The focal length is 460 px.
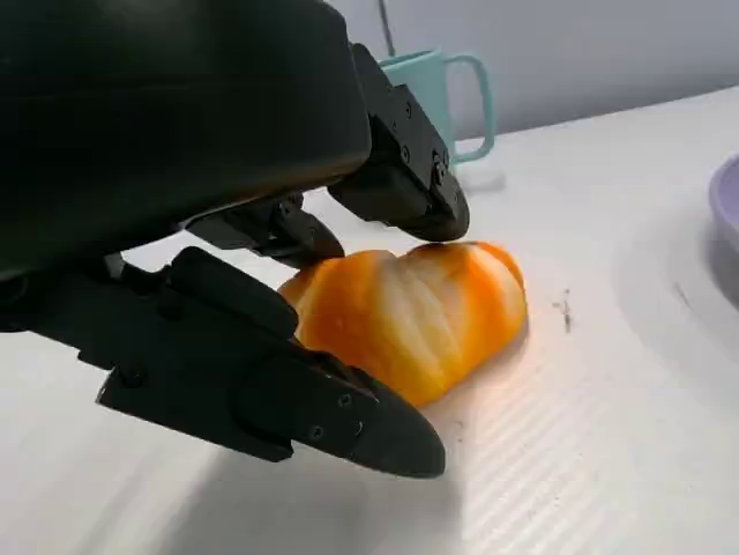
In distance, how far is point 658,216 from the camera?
0.237m

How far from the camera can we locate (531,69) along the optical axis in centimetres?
42.1

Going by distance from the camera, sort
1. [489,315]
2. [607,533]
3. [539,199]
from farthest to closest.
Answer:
1. [539,199]
2. [489,315]
3. [607,533]

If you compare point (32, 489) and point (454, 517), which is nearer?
point (454, 517)

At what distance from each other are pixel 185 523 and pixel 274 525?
34mm

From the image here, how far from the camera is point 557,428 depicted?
0.472 ft

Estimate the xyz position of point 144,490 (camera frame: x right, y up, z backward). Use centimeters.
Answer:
(-8.6, -7.9, -16.7)

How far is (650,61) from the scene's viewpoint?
387 mm

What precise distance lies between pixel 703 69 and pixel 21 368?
563 mm

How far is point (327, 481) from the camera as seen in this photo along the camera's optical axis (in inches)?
5.92

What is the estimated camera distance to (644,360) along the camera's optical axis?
0.158 metres

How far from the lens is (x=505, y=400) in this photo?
15.9 cm

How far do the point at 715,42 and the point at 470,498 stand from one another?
0.429 meters

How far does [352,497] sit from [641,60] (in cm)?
42.8

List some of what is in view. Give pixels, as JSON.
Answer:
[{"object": "bread", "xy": [416, 312]}]

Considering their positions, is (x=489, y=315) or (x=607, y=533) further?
(x=489, y=315)

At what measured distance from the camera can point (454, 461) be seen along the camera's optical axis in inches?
5.66

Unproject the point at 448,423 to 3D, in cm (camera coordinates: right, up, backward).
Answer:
(2.5, -5.0, -15.7)
